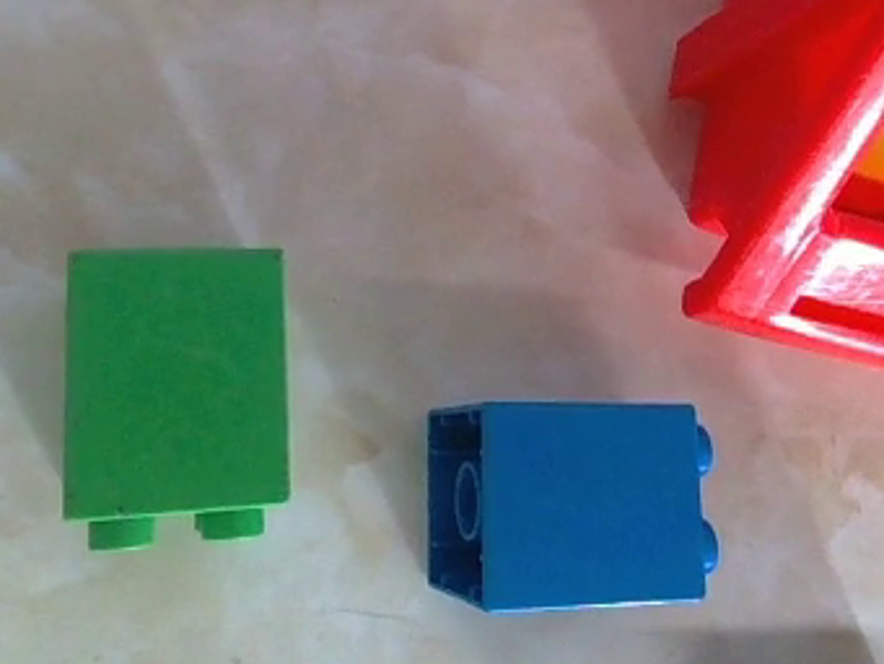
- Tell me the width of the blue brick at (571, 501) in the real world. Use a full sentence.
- The breadth of the blue brick at (571, 501) is about 1.2 inches.
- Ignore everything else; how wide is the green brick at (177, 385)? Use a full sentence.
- From the image, the width of the green brick at (177, 385) is estimated at 1.2 inches.
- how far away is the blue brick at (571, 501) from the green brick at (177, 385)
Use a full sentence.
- distance from the green brick at (177, 385) to the blue brick at (571, 501) is roughly 2.5 inches
